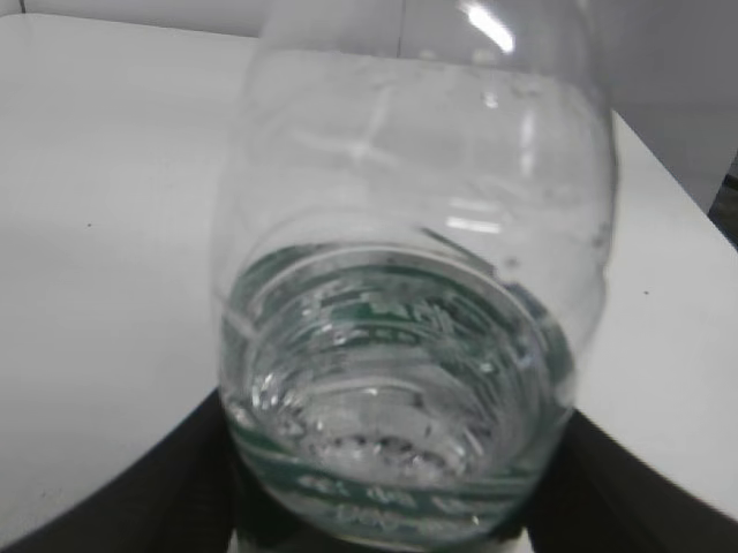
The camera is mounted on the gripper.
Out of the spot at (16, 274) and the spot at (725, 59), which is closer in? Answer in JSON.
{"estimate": "spot at (16, 274)"}
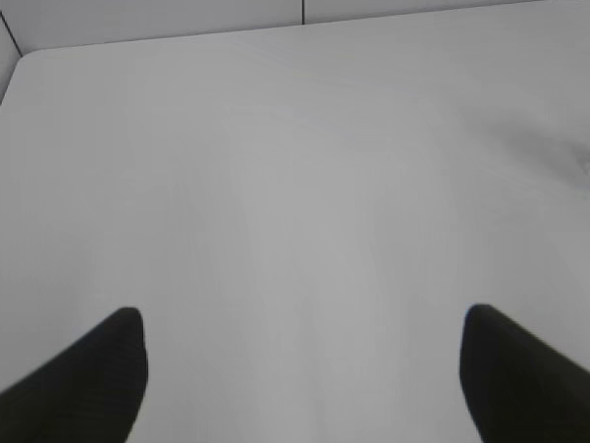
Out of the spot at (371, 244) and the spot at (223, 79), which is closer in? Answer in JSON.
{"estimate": "spot at (371, 244)"}
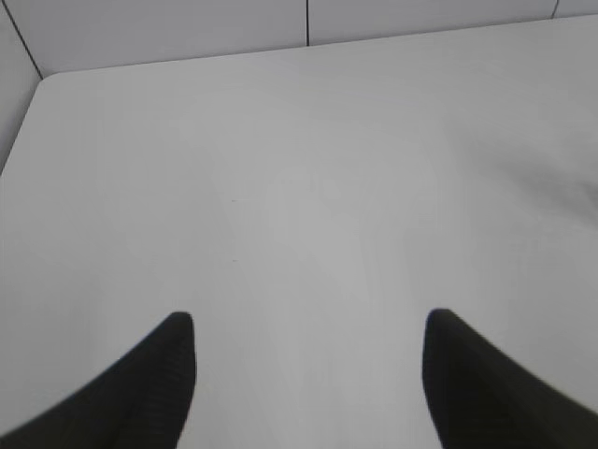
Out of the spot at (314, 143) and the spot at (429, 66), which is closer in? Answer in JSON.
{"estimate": "spot at (314, 143)"}
